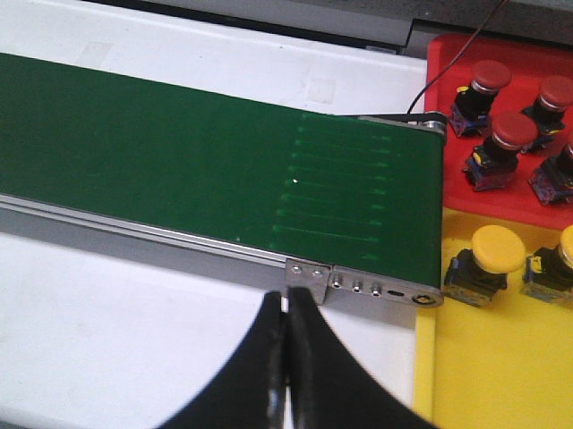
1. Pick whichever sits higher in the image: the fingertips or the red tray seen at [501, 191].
the red tray seen at [501, 191]
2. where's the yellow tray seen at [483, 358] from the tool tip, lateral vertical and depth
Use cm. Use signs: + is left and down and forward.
-15.2, 16.5, 18.7
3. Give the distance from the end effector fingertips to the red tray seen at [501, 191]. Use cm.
38.7
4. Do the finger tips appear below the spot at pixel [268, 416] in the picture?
no
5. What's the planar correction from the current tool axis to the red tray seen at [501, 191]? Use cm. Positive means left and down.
-21.0, 7.1
